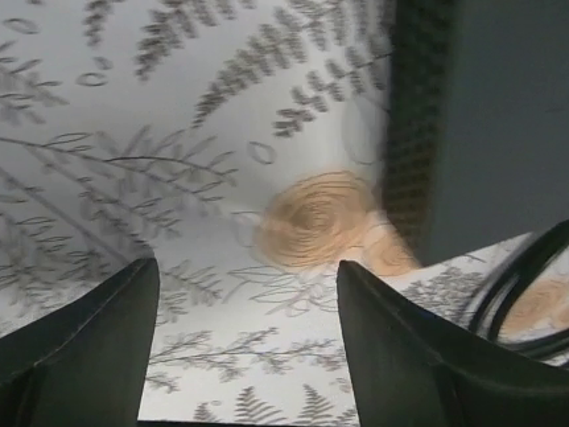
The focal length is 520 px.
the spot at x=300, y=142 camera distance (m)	0.136
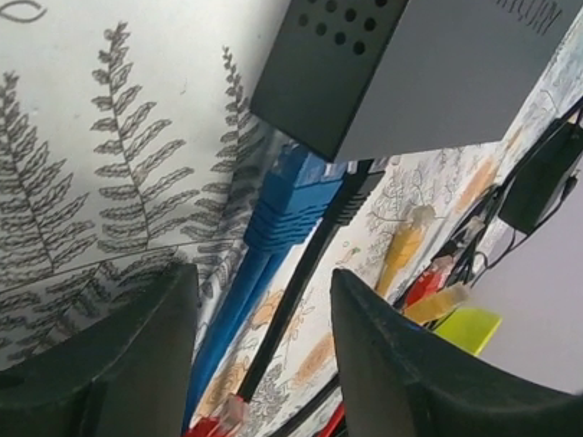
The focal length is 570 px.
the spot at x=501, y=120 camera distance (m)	0.223
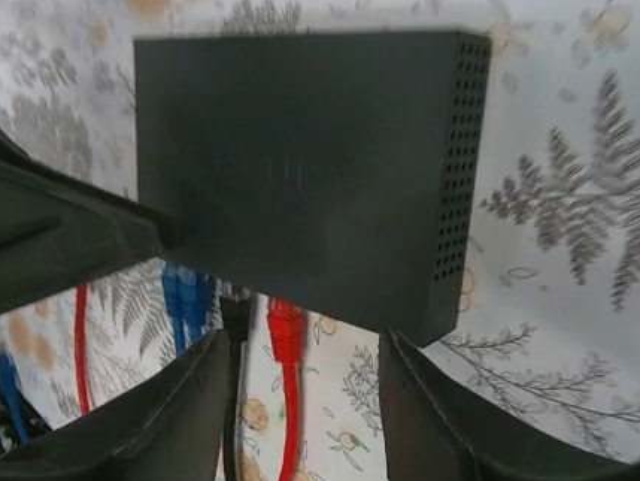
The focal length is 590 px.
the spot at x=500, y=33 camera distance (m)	0.186
